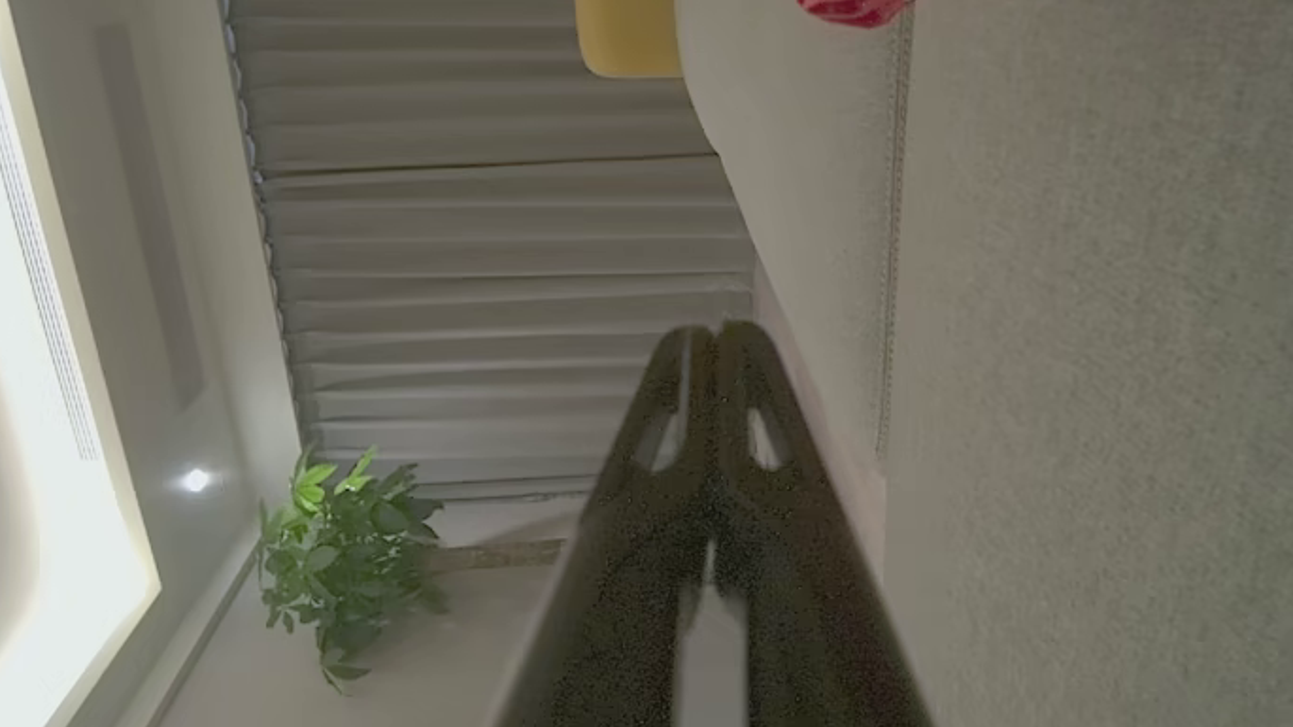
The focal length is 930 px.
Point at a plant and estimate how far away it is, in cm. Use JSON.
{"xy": [348, 541], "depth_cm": 339.2}
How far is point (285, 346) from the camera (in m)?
4.00
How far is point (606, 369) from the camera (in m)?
4.12
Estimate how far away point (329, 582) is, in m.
3.33
